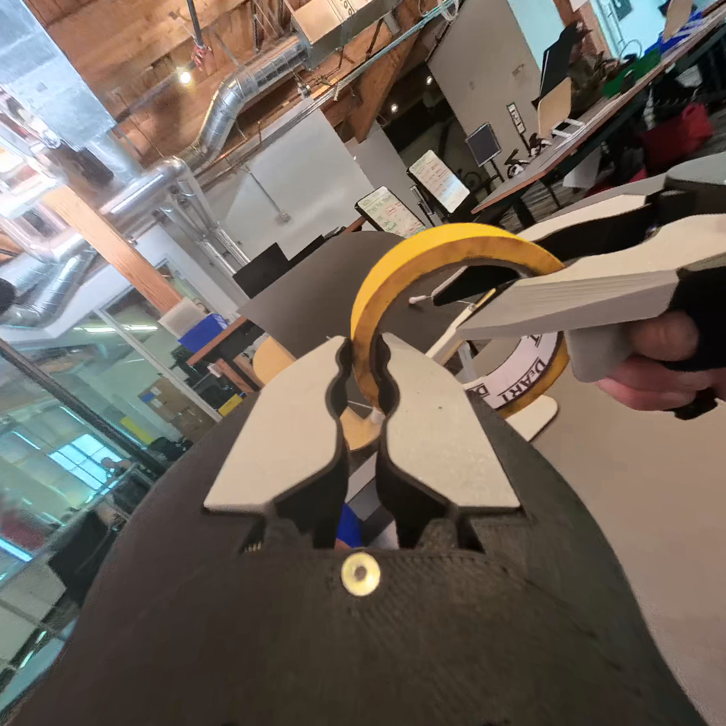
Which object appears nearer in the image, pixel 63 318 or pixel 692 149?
pixel 692 149

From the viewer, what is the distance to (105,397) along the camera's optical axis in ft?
14.218

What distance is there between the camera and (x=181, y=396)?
13.503ft

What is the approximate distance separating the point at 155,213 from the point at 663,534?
4449mm

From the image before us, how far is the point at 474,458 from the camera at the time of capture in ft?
0.239

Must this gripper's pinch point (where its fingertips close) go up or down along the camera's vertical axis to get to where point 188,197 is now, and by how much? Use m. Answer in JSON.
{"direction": "up", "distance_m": 1.600}

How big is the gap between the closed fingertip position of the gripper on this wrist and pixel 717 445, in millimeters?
358

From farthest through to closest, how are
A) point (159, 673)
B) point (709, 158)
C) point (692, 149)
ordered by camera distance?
point (692, 149) → point (709, 158) → point (159, 673)

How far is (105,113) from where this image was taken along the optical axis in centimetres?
181.6

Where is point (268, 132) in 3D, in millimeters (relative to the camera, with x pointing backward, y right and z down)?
(-3950, -1223, -2989)

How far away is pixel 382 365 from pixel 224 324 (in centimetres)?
175.2

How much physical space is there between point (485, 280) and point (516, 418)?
37.8cm

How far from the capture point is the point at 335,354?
11.1 cm

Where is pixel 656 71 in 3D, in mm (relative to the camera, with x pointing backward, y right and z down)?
(-2011, 1939, -1924)

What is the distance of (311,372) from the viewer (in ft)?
0.333

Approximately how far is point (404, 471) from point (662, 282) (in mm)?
98

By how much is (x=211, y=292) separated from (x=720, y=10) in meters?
4.920

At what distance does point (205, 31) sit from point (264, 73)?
0.849 m

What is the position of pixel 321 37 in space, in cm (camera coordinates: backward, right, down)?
(-266.0, -36.2, -284.1)

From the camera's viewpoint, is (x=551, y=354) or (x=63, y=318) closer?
(x=551, y=354)

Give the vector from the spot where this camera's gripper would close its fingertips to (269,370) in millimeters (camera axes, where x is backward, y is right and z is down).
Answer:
(-304, -138, 21)

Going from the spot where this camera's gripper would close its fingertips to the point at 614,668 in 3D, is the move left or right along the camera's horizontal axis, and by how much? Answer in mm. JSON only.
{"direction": "right", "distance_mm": 32}

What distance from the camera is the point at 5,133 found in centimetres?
151.4

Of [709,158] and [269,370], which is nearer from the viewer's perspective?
[709,158]

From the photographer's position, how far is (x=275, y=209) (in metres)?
4.271

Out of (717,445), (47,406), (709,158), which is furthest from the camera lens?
(47,406)

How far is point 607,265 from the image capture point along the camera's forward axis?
4.09 inches
